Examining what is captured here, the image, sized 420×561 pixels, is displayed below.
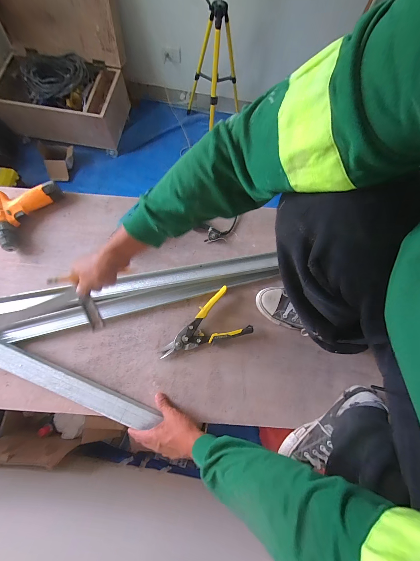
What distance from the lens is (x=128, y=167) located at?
1.71 metres

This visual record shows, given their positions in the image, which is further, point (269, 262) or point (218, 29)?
point (218, 29)

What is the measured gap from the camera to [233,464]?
353 millimetres

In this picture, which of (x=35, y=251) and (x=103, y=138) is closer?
(x=35, y=251)

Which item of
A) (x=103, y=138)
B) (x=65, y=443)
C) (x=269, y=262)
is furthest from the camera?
(x=103, y=138)

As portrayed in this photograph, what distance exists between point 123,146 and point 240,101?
0.86 meters

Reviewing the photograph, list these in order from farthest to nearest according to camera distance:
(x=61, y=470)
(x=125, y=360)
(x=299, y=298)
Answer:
(x=61, y=470)
(x=125, y=360)
(x=299, y=298)

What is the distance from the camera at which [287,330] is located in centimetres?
60.1

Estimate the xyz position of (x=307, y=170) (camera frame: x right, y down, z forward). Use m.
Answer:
(0.090, -0.099, 0.215)

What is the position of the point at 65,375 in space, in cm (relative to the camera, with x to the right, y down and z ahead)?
(-33.2, 22.1, 51.0)

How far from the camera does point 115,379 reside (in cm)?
54.3

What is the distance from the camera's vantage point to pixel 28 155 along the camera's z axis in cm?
151.8

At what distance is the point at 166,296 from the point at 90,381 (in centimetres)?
27.0

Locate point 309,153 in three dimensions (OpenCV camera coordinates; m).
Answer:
(0.087, -0.110, 0.204)

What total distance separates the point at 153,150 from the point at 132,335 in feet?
5.06

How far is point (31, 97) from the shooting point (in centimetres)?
130.4

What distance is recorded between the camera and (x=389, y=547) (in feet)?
0.62

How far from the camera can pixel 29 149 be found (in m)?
1.51

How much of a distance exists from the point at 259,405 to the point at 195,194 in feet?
1.66

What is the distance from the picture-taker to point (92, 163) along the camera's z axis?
5.274 feet

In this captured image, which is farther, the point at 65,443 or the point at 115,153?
the point at 115,153

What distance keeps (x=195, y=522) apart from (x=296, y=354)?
0.71 m

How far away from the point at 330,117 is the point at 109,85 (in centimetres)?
173.5
